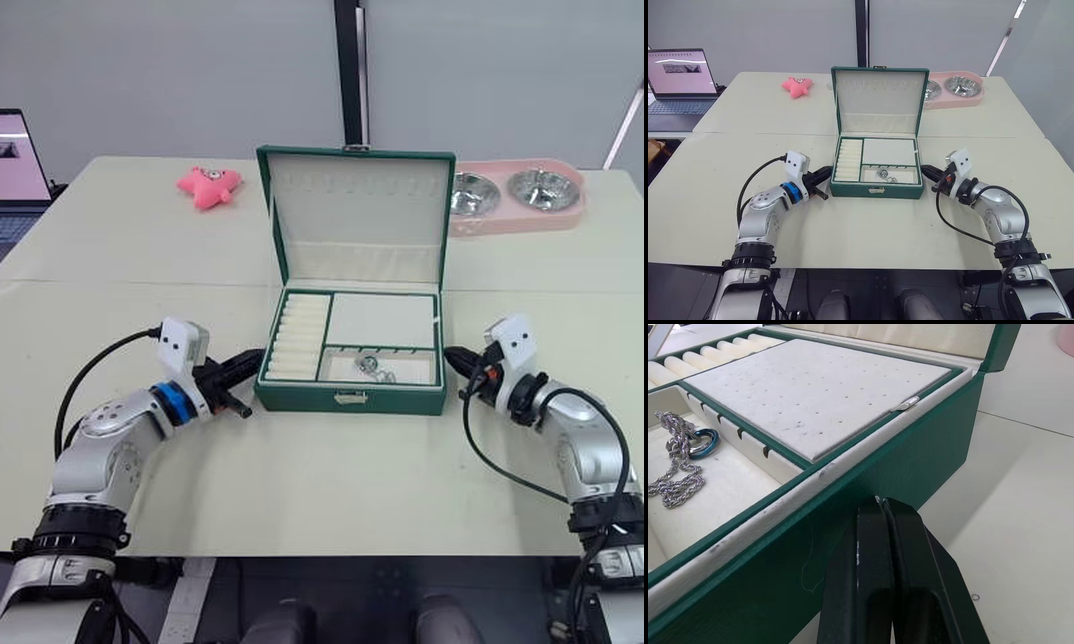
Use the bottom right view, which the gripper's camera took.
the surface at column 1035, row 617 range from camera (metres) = 0.100
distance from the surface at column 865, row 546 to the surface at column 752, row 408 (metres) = 0.097
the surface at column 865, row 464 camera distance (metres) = 0.090
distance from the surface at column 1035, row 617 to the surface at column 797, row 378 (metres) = 0.160
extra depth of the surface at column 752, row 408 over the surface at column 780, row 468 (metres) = 0.021
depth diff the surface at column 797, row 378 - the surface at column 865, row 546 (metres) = 0.081
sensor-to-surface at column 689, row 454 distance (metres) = 0.148
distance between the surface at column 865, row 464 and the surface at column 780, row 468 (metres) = 0.038
